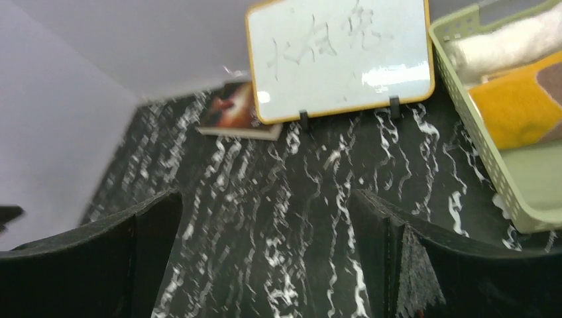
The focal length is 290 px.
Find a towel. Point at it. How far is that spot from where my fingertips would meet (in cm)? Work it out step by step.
Where the fingertips would meet: pixel (265, 195), depth ~ 14.9 cm
Towel: pixel (517, 101), depth ~ 31.2 cm
Ahead = object depth - fingertip depth = 31.2 - 14.9 = 16.3 cm
Right of the fingertips ~ 26.8 cm
Down from the fingertips ~ -8.4 cm
Distance = sqrt(ahead**2 + right**2 + down**2) = sqrt(16.3**2 + 26.8**2 + (-8.4)**2) = 32.5 cm
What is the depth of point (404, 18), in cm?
41.2
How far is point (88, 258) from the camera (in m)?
0.073
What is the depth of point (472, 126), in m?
0.353
